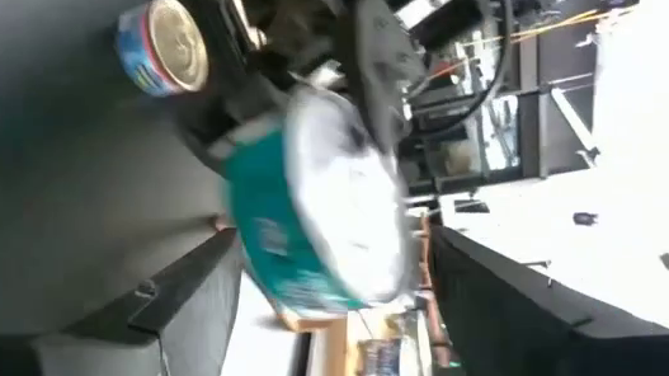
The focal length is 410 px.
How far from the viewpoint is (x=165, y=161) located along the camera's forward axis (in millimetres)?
403

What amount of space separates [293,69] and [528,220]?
4649 millimetres

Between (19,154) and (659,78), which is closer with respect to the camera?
(19,154)

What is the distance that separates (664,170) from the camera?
3.99 meters

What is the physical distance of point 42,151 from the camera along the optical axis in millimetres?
273

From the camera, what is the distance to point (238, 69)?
59.3 cm

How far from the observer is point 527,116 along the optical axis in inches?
175.86

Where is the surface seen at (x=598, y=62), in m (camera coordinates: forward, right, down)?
(4.261, 2.611, -1.243)

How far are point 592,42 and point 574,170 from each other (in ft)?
4.12

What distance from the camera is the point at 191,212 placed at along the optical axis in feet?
1.42

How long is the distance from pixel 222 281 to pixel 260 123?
0.15m

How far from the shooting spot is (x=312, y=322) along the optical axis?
2.081 ft

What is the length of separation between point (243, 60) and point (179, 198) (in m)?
0.27

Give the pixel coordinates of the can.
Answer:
(320, 212)

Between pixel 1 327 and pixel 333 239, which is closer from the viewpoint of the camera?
pixel 333 239

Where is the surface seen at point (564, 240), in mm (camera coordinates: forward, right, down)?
(4224, 2243, 515)

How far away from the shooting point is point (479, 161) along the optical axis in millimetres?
4684

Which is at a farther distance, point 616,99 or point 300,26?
point 616,99
